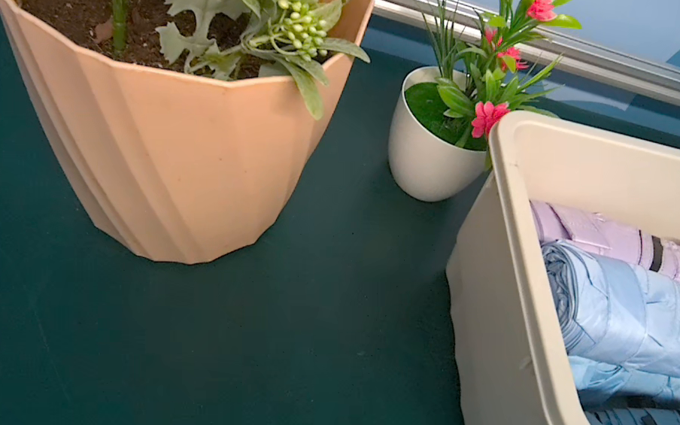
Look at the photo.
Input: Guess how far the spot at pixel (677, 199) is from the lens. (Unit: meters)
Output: 0.368 m
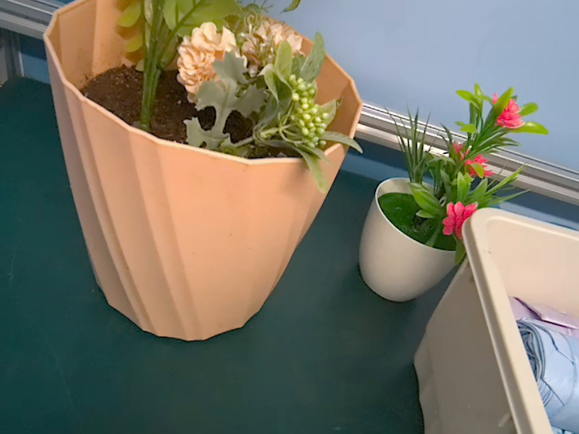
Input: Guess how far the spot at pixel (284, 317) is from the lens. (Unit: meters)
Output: 0.400 m
